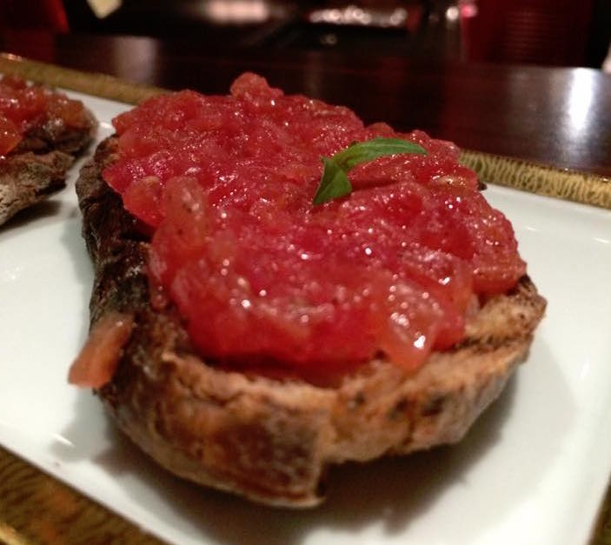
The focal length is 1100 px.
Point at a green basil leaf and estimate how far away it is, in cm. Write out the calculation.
Pixel: (354, 158)
Opposite edges: (312, 201), (408, 140)
Apparent size = √((408 - 312)² + (201 - 140)²) = 114 px
Physical size ≈ 2.2 cm
Distance from the camera = focal length × physical size / apparent size = 1100 × 2.2 / 114 = 21.2 cm
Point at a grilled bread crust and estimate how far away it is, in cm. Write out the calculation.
Pixel: (278, 409)
Opposite edges: (94, 322), (473, 420)
Apparent size = √((473 - 94)² + (420 - 322)²) = 391 px
Physical size ≈ 6.6 cm
Distance from the camera = focal length × physical size / apparent size = 1100 × 6.6 / 391 = 18.6 cm
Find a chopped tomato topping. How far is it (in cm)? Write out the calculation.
Pixel: (295, 244)
Opposite edges: (108, 168), (504, 289)
Apparent size = √((504 - 108)² + (289 - 168)²) = 414 px
Physical size ≈ 7.6 cm
Distance from the camera = focal length × physical size / apparent size = 1100 × 7.6 / 414 = 20.2 cm
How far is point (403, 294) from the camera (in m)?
0.188
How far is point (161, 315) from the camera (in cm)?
19.7
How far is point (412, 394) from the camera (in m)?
0.185
